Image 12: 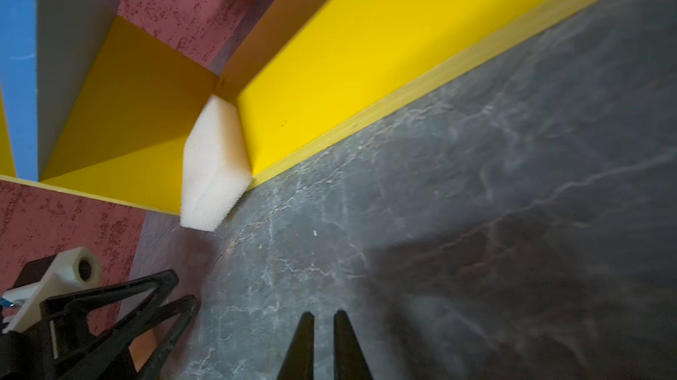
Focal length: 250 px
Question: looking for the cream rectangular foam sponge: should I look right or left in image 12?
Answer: Left

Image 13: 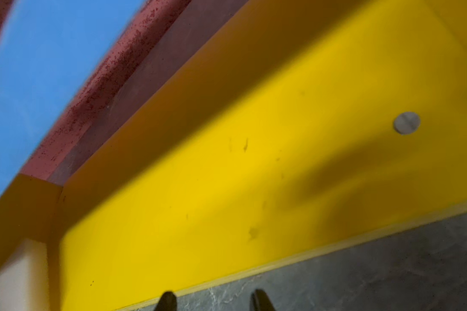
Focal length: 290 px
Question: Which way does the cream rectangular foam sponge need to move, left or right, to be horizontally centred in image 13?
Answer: Right

